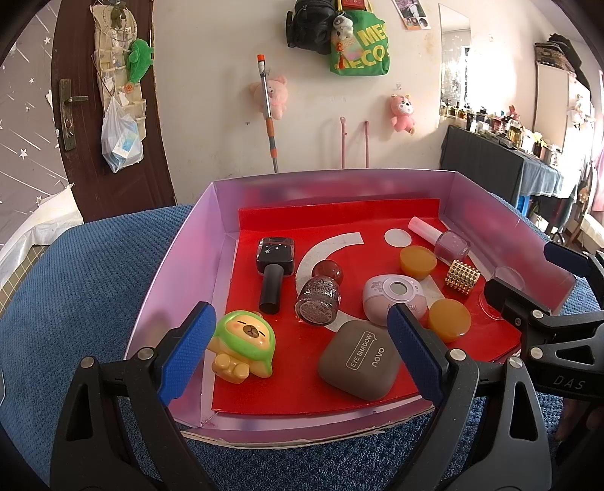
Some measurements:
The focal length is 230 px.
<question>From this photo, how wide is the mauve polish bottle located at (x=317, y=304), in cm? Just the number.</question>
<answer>2.8</answer>
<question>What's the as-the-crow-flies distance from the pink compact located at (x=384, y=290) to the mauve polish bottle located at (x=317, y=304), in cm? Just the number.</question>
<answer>5.1</answer>
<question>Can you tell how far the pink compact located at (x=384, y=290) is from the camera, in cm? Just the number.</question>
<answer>16.2</answer>
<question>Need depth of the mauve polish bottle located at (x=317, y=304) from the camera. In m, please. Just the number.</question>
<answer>0.156</answer>
